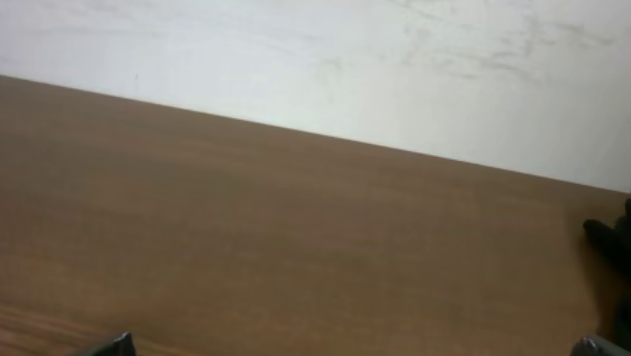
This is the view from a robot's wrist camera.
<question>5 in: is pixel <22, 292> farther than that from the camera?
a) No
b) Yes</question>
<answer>b</answer>
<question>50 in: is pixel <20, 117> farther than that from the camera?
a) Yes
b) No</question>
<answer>b</answer>
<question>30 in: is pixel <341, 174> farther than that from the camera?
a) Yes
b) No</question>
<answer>b</answer>
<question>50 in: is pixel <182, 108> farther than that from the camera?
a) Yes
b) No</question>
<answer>b</answer>
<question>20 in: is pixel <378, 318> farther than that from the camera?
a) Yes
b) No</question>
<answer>b</answer>
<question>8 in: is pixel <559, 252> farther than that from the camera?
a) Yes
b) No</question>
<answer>a</answer>
